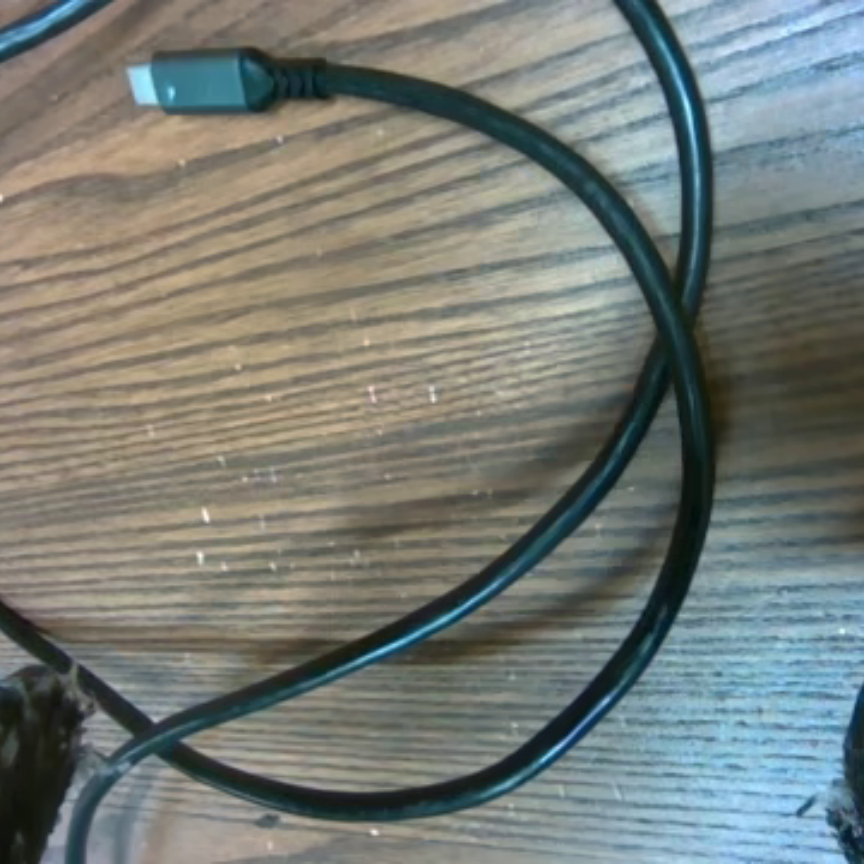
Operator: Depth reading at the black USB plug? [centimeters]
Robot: The black USB plug lies at roughly 14.3 cm from the camera.
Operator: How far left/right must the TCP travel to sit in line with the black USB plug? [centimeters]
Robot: Taken left-right from the claw, the black USB plug is located 5.3 cm left.
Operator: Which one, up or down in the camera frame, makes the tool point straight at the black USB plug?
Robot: As shown by the wrist cam, the gripper reaches the black USB plug in aim by moving up.
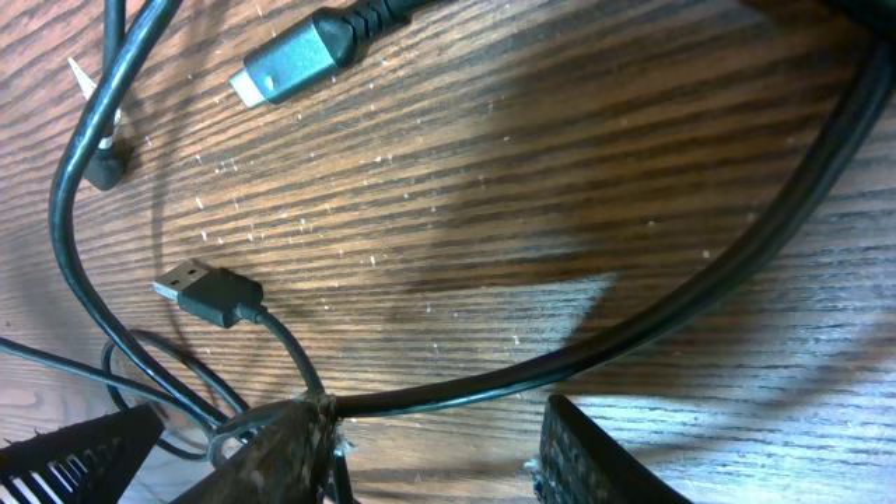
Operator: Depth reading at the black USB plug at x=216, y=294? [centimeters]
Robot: The black USB plug at x=216, y=294 lies at roughly 13.0 cm from the camera.
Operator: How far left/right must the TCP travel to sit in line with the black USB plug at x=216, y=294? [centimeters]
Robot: Taken left-right from the claw, the black USB plug at x=216, y=294 is located 6.5 cm left.
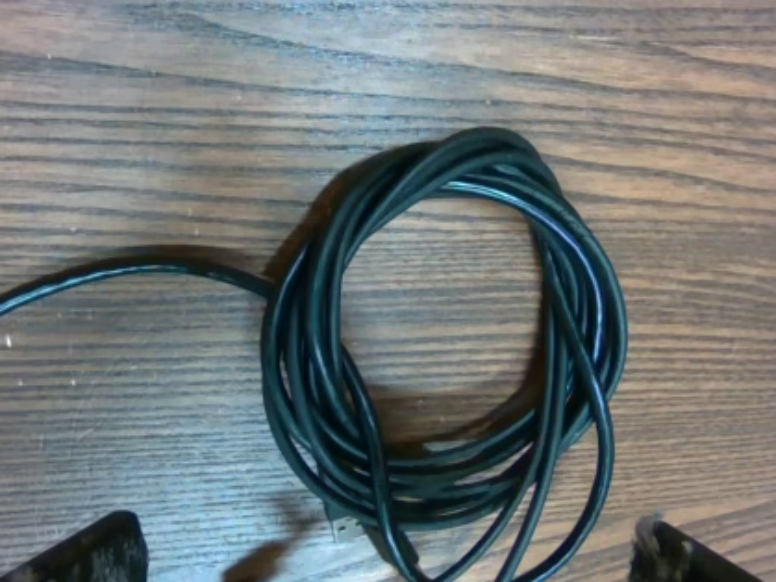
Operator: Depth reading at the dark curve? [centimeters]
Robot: The dark curve lies at roughly 18.0 cm from the camera.
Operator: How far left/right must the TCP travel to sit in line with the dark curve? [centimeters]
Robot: Taken left-right from the claw, the dark curve is located 1.0 cm right.
